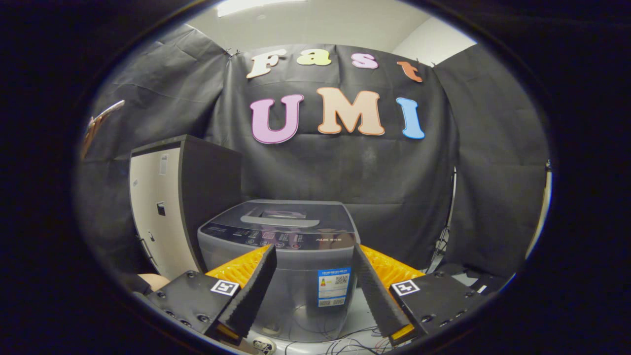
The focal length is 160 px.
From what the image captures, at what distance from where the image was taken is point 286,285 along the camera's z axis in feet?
0.81

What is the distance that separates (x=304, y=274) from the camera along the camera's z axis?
0.25 meters

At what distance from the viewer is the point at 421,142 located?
76.4 centimetres

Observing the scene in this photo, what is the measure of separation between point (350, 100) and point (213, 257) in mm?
906

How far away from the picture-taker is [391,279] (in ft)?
0.27

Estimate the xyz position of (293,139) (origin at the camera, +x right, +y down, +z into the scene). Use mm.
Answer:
(-126, -247, 753)

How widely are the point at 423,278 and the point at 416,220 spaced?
90.8cm

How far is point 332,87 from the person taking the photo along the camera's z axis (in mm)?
711

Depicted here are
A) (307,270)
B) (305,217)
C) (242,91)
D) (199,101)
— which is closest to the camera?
(307,270)

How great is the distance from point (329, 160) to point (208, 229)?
23.62 inches

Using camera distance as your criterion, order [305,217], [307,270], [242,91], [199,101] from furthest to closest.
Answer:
[242,91], [199,101], [305,217], [307,270]

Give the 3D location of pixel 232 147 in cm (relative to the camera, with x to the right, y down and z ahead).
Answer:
(-48.1, -23.0, 78.1)

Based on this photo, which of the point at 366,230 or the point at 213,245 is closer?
the point at 213,245

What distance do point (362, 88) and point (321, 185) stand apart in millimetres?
646

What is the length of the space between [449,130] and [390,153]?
587mm

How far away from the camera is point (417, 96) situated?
74.8cm

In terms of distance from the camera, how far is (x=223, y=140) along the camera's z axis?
2.514 feet

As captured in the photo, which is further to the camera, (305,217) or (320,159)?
(320,159)

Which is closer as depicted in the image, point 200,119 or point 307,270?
point 307,270

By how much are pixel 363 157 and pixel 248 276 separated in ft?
2.46

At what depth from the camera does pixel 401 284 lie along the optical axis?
0.217 feet

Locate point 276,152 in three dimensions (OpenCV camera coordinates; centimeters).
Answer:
(-21.6, -18.0, 77.5)

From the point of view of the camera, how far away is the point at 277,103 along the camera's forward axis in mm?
738
